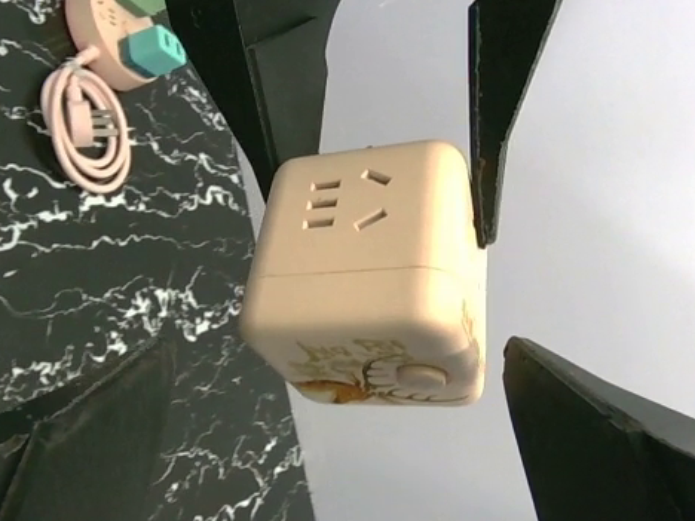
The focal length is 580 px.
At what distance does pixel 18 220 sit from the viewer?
1.347ft

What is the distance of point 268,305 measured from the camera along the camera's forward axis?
143 mm

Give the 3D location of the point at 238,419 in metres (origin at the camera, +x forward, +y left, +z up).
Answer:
(0.640, 0.121, -0.176)

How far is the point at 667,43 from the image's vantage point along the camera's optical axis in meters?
0.65

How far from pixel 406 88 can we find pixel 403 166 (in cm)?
61.5

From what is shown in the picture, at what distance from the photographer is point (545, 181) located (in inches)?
27.15

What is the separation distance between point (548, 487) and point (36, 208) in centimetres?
42.5

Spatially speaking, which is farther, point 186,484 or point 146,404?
point 186,484

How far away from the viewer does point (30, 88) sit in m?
0.45

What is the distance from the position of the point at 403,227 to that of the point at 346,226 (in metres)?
0.01

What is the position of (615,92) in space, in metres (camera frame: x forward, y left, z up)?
(0.663, -0.304, 0.190)

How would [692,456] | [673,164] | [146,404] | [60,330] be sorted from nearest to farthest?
1. [692,456]
2. [146,404]
3. [60,330]
4. [673,164]

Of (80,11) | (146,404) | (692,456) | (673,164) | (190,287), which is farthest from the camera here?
(673,164)

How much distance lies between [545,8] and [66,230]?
41.7 centimetres

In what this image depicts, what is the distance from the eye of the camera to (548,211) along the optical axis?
689mm

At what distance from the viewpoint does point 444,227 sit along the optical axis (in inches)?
5.56

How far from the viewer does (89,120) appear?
0.47 m

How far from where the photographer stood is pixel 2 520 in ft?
0.24

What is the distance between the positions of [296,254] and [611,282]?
61.2 centimetres

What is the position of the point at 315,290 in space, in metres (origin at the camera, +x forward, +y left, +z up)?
(0.141, 0.008, -0.007)

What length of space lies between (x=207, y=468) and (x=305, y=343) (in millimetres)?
476

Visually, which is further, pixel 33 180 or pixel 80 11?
pixel 80 11
